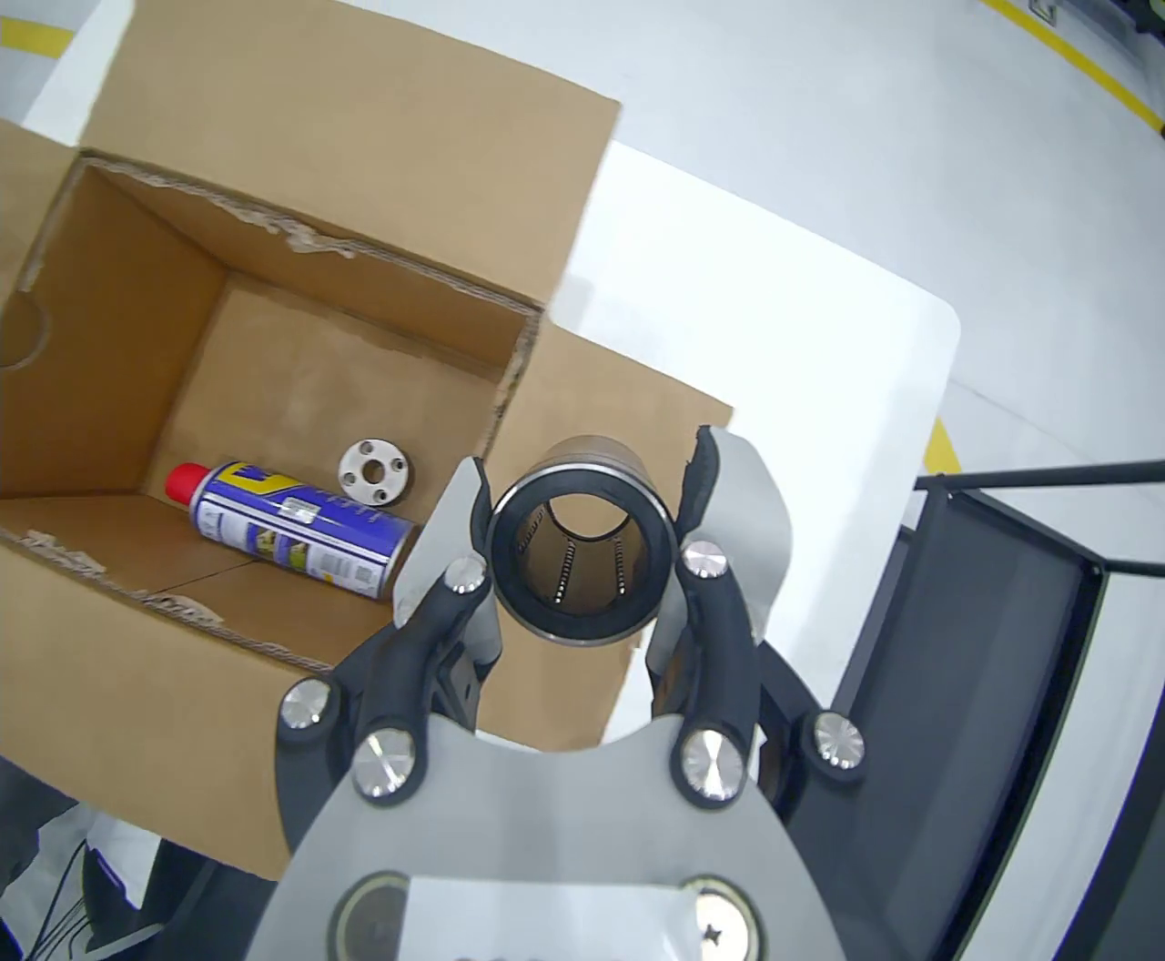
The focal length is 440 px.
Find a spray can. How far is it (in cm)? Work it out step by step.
Pixel: (313, 531)
Edges: (270, 560), (298, 481)
Apparent size = √((298 − 270)² + (560 − 481)²) = 84 px
True size ≈ 6.1 cm
Depth = focal length × true size ÷ apparent size = 440 × 6.1 ÷ 84 = 32.0 cm
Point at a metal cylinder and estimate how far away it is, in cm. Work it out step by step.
Pixel: (564, 589)
Edges: (534, 465), (627, 635)
Apparent size = √((627 − 534)² + (635 − 465)²) = 194 px
True size ≈ 4.8 cm
Depth = focal length × true size ÷ apparent size = 440 × 4.8 ÷ 194 = 10.9 cm
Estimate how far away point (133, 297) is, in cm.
30.6
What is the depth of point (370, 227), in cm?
23.5
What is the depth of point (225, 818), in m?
0.217
